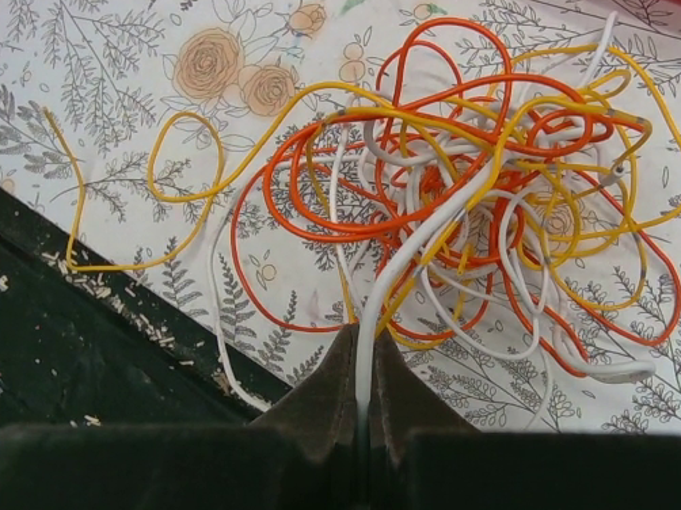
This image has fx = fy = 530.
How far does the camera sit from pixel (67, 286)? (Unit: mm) About 296 mm
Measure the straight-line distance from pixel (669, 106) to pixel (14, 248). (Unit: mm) About 338 mm
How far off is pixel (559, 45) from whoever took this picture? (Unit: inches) About 8.8 in
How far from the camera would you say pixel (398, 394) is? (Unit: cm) About 9.3 cm
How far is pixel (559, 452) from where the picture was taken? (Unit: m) About 0.032 m
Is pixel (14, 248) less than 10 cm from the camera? No
